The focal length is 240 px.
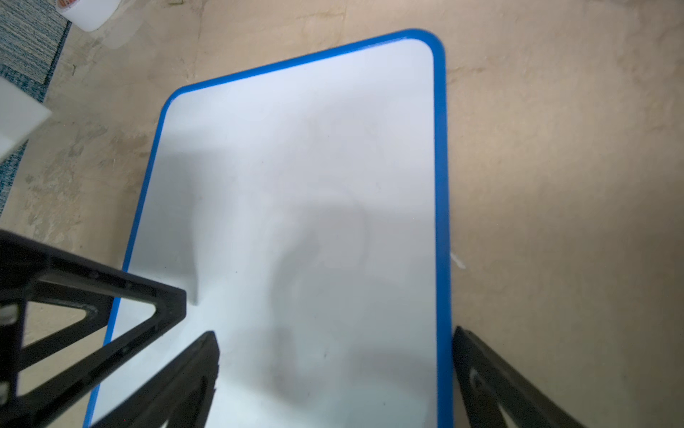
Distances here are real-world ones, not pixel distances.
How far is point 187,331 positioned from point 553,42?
245 millimetres

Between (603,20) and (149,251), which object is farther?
(149,251)

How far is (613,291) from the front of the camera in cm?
9.1

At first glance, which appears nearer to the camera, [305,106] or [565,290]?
[565,290]

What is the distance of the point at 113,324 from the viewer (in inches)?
6.64

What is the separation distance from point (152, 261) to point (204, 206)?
54mm

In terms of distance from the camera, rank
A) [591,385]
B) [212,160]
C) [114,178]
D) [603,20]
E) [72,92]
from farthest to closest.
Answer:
[72,92] → [114,178] → [212,160] → [603,20] → [591,385]

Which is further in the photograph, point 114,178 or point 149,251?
point 114,178

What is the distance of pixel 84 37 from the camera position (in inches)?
11.61

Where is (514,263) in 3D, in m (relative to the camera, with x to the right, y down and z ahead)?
(0.072, 0.019, 0.102)

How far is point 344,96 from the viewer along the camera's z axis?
0.482 ft

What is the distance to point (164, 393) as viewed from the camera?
6.6 centimetres

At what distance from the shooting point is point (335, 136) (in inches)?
5.63

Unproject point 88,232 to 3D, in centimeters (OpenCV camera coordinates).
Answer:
(-21.9, 1.5, 20.4)

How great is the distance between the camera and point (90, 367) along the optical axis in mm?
93

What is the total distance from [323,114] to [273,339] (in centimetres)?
12.4

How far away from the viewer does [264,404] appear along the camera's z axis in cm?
12.3

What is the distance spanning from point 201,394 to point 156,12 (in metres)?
0.34

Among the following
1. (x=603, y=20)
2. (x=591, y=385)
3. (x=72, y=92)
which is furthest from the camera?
(x=72, y=92)

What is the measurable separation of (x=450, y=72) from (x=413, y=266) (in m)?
0.10

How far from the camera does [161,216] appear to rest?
0.581 ft

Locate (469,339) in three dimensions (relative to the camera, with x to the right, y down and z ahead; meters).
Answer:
(0.046, 0.042, 0.088)

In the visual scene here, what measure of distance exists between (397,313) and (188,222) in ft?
0.49
